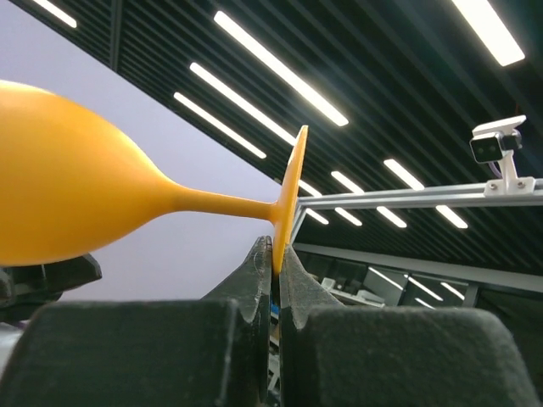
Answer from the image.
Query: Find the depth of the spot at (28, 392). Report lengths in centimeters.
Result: About 2.9 centimeters
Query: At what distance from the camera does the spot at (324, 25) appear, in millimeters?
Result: About 1874 millimeters
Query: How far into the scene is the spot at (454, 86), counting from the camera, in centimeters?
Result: About 184.9 centimeters
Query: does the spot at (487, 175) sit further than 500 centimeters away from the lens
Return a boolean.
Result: False
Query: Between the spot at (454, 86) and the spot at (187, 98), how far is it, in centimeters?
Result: About 247.3 centimeters
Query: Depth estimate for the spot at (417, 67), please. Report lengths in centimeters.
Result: About 180.8 centimeters
